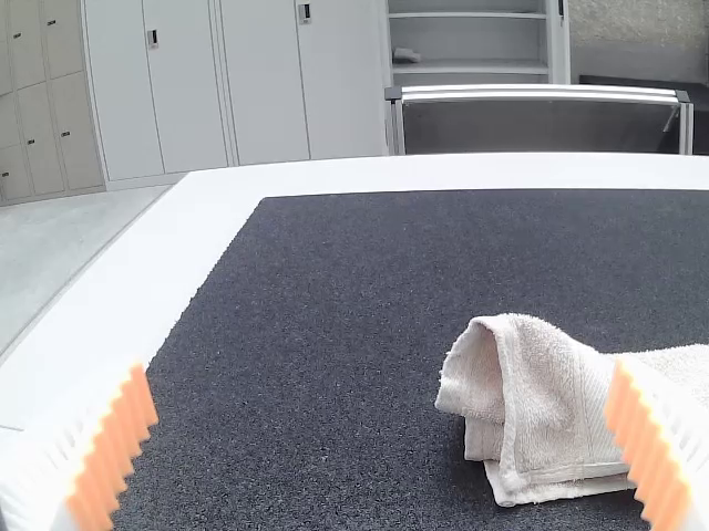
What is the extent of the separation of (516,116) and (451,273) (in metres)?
0.903

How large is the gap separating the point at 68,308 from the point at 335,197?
1.384 ft

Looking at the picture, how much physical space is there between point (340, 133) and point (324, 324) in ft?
10.681

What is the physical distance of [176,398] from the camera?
459 millimetres

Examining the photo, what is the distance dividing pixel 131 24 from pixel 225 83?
0.834m

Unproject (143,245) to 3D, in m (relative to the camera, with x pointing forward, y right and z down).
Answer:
(0.787, -0.337, -0.043)

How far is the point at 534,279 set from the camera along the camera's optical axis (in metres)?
0.611

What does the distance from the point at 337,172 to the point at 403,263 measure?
40.9 cm

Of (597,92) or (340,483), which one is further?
(597,92)

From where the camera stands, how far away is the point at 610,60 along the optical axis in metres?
3.805

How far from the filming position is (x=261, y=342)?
0.533m

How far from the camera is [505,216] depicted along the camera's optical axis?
2.533 ft

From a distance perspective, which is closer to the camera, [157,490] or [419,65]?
[157,490]

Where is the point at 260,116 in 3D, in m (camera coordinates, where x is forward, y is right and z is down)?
(3.653, -0.787, -1.001)

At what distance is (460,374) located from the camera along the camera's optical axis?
1.174 ft

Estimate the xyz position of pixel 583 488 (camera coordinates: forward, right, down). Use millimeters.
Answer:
(342, 123, 133)

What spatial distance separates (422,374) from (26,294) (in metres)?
2.860

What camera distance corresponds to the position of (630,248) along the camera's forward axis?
664 millimetres

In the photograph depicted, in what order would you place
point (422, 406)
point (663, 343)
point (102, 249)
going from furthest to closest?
point (102, 249)
point (663, 343)
point (422, 406)

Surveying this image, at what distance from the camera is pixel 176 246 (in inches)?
30.36

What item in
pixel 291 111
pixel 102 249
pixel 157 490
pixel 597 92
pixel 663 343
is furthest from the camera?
pixel 291 111

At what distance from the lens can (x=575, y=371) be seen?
1.151ft

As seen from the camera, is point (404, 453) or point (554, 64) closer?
point (404, 453)
